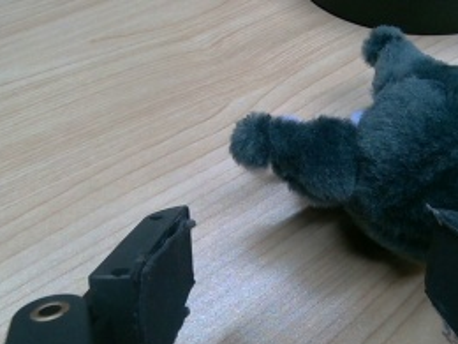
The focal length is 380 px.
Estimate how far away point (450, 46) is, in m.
0.206
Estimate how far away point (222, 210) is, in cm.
14.9
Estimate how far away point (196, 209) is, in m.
0.151
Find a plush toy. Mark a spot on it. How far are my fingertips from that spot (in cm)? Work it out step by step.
Where the fingertips would meet: at (305, 237), depth ≈ 11.4 cm
Plush toy: at (432, 150), depth ≈ 10.2 cm
Ahead = object depth - fingertip depth = 10.2 - 11.4 = -1.2 cm
Right of the fingertips ≈ 3.3 cm
Down from the fingertips ≈ -2.4 cm
Distance = √(ahead² + right² + down²) = √((-1.2)² + 3.3² + (-2.4)²) = 4.3 cm
